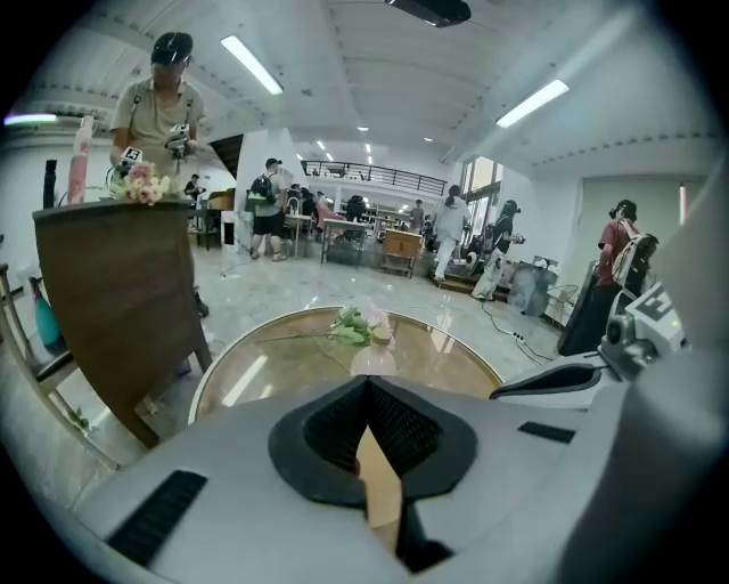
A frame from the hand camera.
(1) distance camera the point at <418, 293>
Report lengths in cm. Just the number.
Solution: 228.4
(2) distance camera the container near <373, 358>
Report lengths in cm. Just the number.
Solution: 26.4
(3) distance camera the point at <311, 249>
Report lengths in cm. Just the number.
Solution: 320.4
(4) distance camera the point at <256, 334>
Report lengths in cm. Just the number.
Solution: 35.4
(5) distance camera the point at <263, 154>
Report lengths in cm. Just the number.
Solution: 262.0
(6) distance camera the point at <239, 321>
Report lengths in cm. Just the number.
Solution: 104.3
